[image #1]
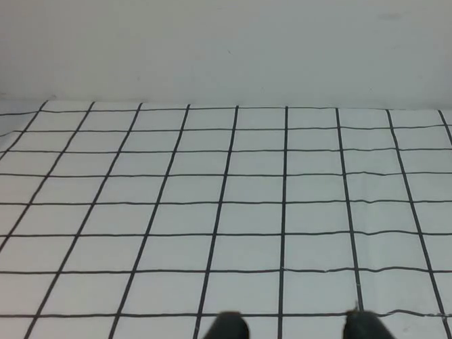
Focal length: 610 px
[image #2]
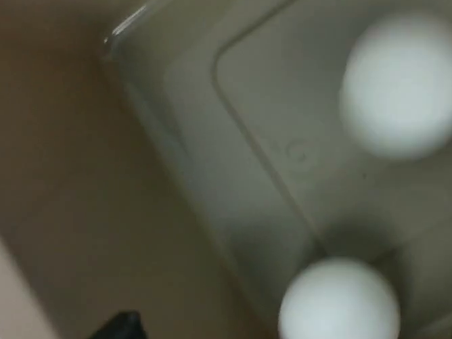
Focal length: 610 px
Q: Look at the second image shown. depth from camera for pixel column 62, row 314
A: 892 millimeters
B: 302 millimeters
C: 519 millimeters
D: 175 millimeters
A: D
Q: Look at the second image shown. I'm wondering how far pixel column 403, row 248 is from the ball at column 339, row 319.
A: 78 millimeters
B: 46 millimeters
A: B
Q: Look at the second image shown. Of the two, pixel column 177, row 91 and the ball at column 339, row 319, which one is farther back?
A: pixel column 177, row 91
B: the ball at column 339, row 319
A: A
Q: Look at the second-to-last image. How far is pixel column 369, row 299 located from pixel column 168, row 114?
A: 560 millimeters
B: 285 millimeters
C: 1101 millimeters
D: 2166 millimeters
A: B
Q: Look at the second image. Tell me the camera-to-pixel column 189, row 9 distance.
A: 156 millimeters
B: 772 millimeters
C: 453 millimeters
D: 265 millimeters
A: D
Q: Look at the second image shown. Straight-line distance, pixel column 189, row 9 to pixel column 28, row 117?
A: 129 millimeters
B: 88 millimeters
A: B
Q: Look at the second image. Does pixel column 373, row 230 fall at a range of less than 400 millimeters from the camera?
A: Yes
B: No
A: A
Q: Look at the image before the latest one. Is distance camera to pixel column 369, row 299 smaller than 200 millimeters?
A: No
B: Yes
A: A
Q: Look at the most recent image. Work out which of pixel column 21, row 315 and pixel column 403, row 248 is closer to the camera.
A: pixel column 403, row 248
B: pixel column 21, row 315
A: B
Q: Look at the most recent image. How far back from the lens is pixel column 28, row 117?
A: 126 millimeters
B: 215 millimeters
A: B
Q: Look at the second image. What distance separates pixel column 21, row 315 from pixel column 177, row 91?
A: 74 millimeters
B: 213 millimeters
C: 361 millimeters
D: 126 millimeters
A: D
